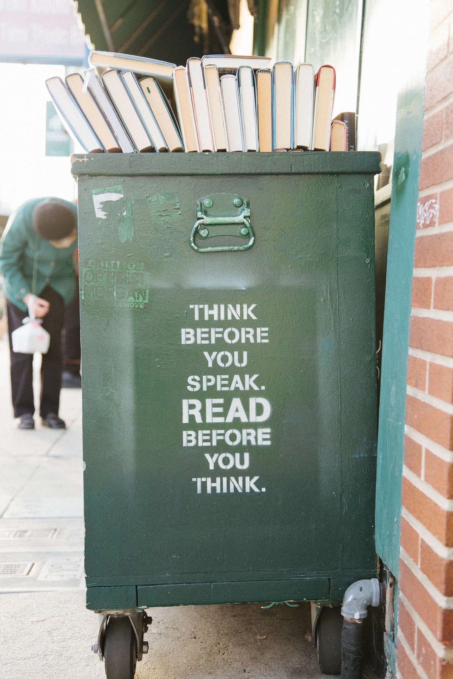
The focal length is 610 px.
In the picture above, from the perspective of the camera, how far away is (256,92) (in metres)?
2.00

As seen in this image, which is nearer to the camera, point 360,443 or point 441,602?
point 441,602

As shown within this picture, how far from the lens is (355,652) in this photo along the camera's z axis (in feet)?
6.46

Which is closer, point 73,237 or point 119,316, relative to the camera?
point 119,316

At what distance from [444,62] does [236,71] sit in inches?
30.3

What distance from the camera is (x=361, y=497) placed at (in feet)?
6.57

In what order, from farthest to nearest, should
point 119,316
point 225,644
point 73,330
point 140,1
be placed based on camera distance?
point 73,330 > point 140,1 > point 225,644 > point 119,316

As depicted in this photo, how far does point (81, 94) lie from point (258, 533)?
60.9 inches

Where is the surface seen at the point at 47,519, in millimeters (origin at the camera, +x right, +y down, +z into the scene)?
(-1037, 1047, 3527)

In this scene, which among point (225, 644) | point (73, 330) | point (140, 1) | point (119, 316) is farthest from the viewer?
point (73, 330)

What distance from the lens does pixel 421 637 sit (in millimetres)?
1599

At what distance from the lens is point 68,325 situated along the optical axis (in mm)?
7836

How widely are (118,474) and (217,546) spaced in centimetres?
40

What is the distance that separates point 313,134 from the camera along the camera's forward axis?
2.04 m

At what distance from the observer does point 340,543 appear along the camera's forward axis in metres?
2.00

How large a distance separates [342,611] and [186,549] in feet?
1.81

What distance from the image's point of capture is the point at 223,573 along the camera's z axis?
1.99 metres

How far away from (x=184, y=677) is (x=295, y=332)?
1.27 m

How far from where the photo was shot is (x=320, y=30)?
3613 millimetres

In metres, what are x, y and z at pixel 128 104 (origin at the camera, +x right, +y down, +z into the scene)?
(-0.32, -0.77, 2.00)

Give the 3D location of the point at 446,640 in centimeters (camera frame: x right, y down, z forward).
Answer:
(53, 72, 146)

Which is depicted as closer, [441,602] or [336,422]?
[441,602]

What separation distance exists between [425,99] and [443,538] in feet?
3.72
